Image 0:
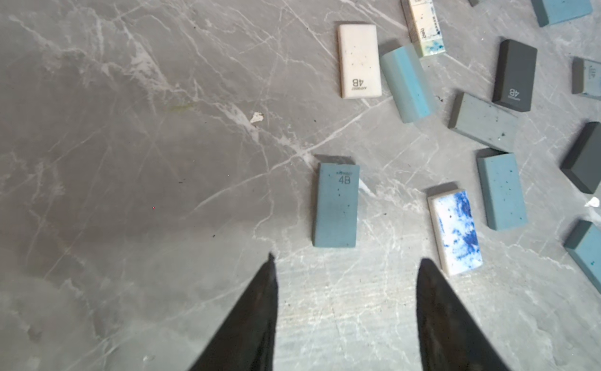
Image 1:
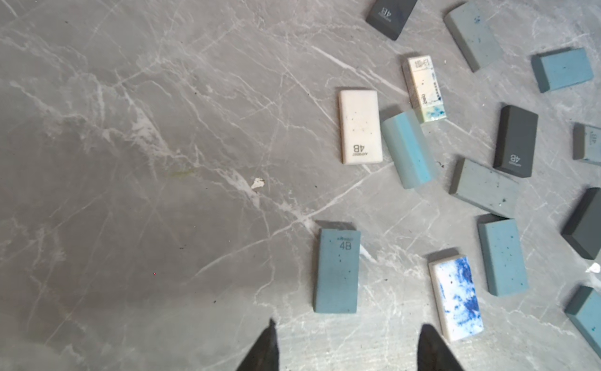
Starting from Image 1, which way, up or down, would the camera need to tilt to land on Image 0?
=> down
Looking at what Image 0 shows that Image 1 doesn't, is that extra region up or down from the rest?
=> down
